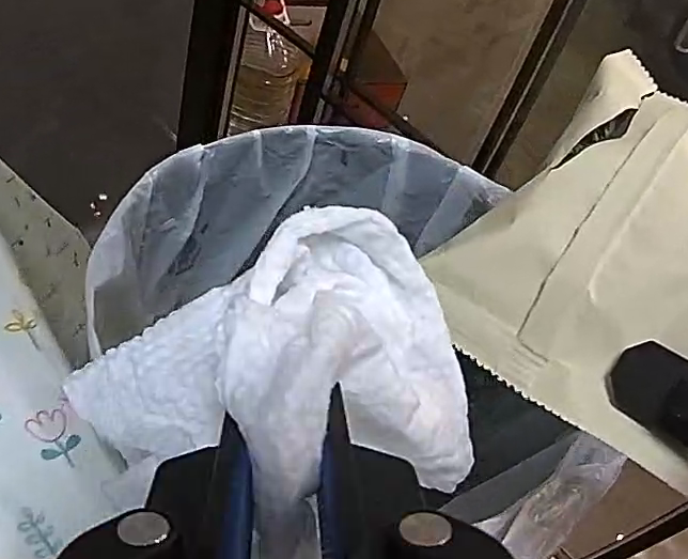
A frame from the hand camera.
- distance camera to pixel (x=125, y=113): 94.9 centimeters
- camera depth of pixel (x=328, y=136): 35.5 centimeters
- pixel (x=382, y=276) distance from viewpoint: 13.6 centimeters
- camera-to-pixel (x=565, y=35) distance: 60.7 centimeters
